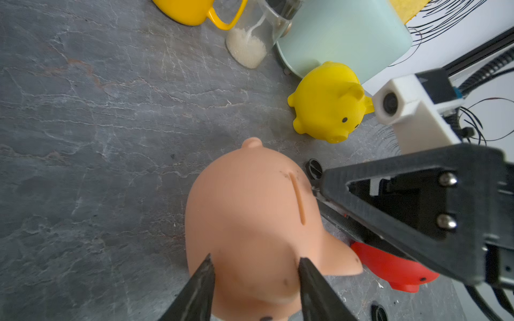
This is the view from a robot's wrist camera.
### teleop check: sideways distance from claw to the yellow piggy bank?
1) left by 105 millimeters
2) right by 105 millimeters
2

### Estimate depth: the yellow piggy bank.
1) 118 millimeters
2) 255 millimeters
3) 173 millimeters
2

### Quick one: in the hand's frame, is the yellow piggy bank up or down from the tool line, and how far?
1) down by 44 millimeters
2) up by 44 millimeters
2

